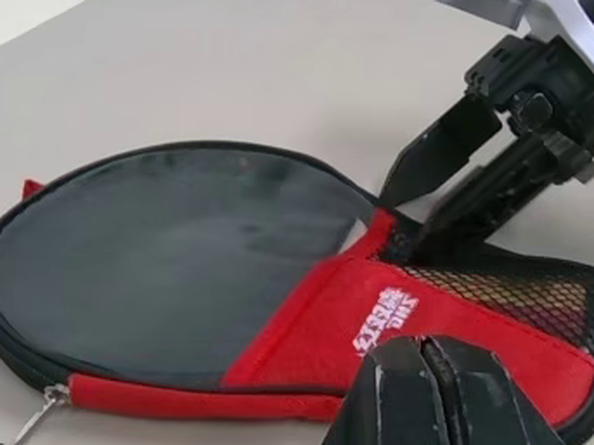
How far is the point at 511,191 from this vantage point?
0.275 metres

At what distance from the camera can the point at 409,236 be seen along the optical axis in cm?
31.0

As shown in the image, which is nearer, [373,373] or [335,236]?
[373,373]

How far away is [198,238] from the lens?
1.057ft

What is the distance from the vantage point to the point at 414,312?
251 mm

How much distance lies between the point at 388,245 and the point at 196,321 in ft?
0.302

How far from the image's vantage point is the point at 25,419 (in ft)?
0.827

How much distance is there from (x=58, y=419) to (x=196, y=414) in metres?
0.053

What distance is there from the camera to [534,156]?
0.874ft

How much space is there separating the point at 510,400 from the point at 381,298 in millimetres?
187

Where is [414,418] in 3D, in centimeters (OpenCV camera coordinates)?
(1.2, 2.0, 6.8)

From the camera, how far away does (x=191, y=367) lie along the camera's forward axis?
25.1 centimetres

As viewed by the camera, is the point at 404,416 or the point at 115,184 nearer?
the point at 404,416

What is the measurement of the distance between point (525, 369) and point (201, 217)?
0.568 ft

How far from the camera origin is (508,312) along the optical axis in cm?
25.0

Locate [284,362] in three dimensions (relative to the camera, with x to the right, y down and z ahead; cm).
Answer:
(-0.4, 5.0, 24.3)

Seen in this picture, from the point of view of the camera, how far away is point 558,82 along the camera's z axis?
25.7 cm

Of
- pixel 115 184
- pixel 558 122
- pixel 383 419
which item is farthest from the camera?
pixel 115 184

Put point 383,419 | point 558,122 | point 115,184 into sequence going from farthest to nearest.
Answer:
point 115,184 → point 558,122 → point 383,419

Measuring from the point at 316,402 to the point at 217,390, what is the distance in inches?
1.32

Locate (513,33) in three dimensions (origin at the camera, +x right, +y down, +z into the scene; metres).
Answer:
(0.091, -0.079, 0.288)

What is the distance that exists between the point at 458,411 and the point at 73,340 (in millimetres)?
222
